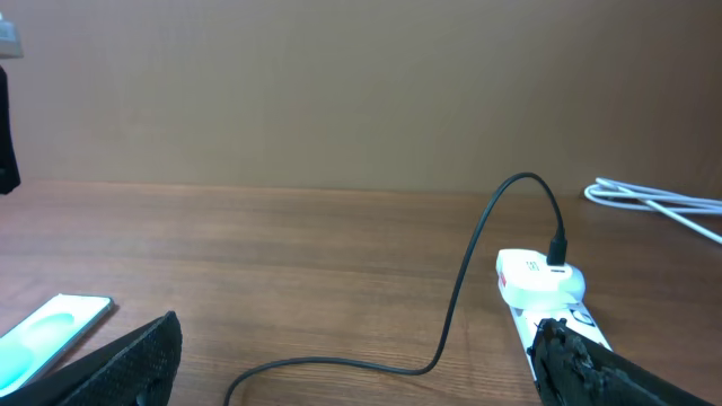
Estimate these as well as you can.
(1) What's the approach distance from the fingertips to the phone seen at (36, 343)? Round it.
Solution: 17 cm
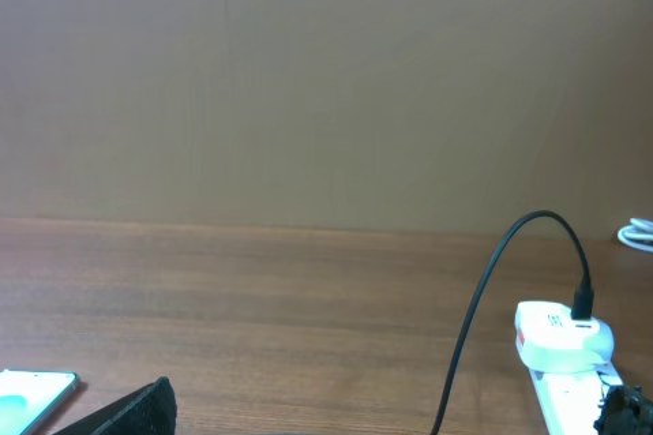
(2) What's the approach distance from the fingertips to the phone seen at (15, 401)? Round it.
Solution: 17 cm
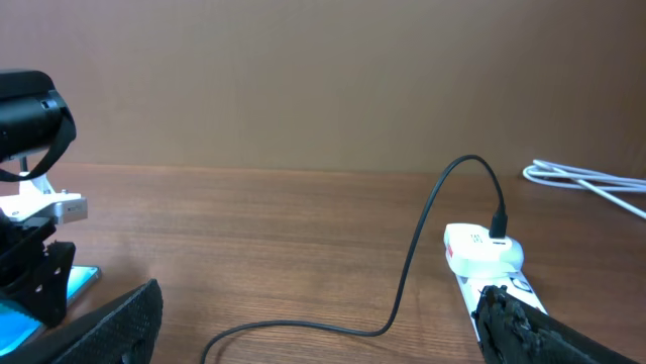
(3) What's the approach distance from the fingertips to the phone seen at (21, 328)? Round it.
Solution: 15 cm
